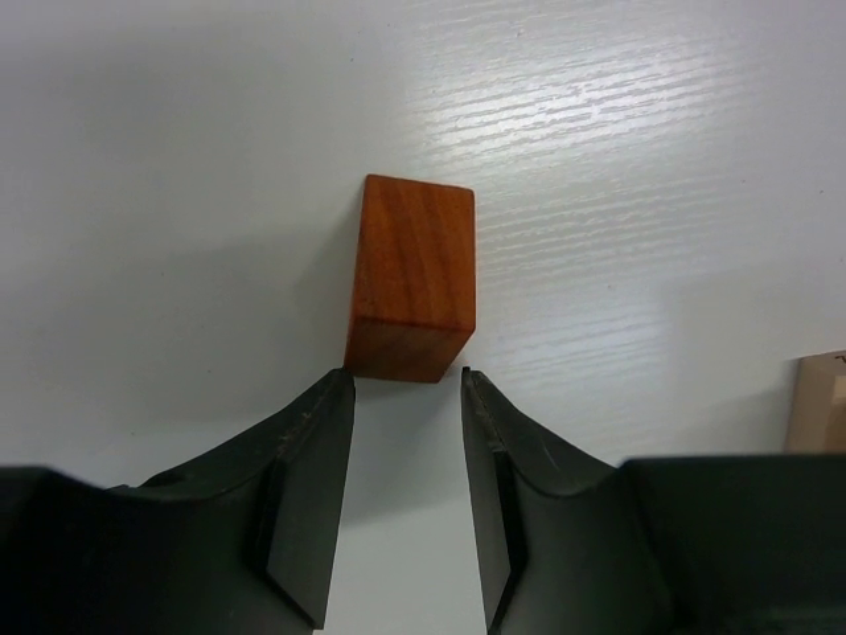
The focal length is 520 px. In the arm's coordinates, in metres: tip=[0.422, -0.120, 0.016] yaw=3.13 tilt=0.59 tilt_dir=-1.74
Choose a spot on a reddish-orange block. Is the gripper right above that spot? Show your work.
Reddish-orange block: pixel (413, 316)
Spot straight below the gripper: (404, 380)
Gap right in the picture ≈ 0.002 m
Gap up in the picture ≈ 0.025 m
Picture right, in the arm's axes = (cos(yaw), sin(yaw)) = (cos(3.13), sin(3.13)) = (-1.000, 0.012)
Picture up, in the arm's axes = (-sin(yaw), cos(yaw)) = (-0.012, -1.000)
Move = gap right × picture right + gap up × picture up = 0.002 × (-1.000, 0.012) + 0.025 × (-0.012, -1.000) = (-0.002, -0.025) m
Goal = tip + move = (0.422, -0.120) + (-0.002, -0.025) = (0.420, -0.145) m
Distance to move = √((-0.002)² + (-0.025)²) = 0.025 m
Lined up (within 0.02 m)? 0.025 ≥ 0.02, so no
